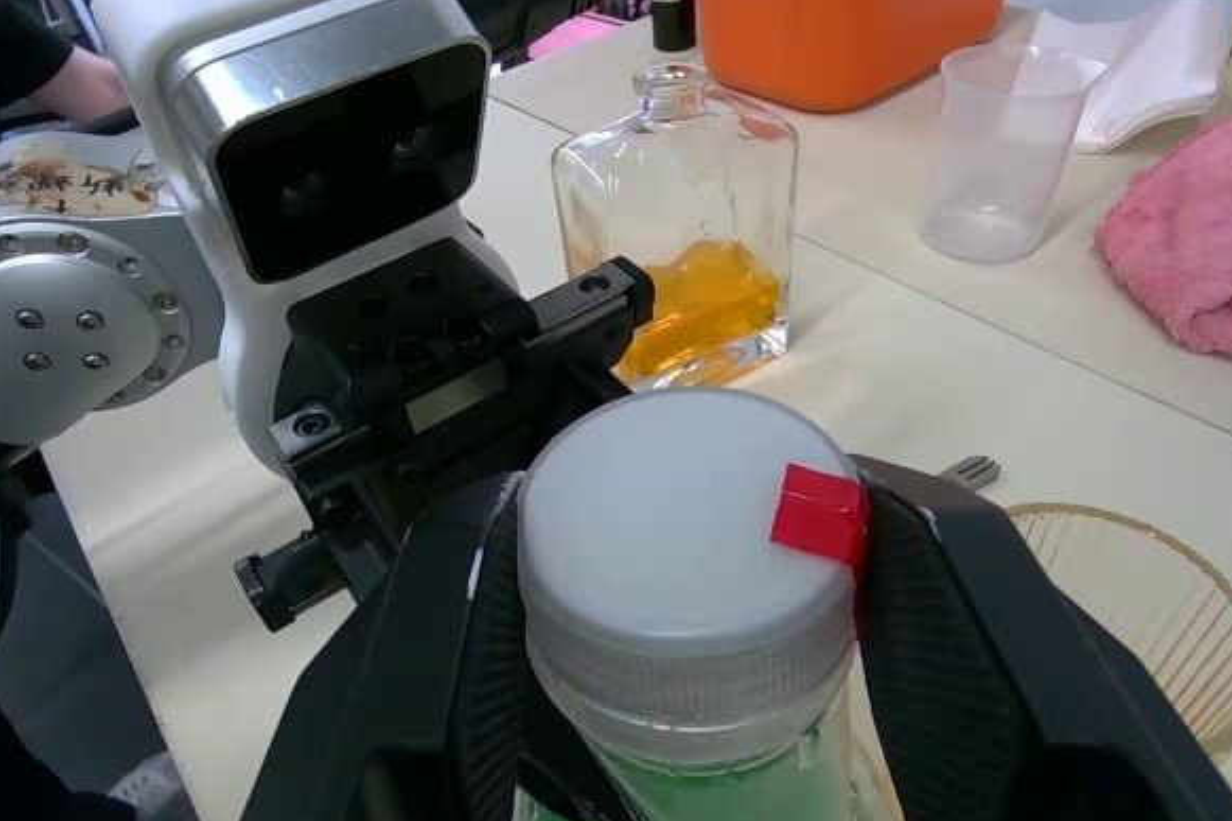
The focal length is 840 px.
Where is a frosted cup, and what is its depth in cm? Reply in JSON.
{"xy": [1004, 141], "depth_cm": 40.9}
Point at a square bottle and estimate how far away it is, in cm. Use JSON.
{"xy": [677, 247], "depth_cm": 34.8}
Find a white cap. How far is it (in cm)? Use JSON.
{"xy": [677, 512], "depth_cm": 8.4}
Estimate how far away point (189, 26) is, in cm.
9.8
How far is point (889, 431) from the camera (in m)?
0.36
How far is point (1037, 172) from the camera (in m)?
0.42
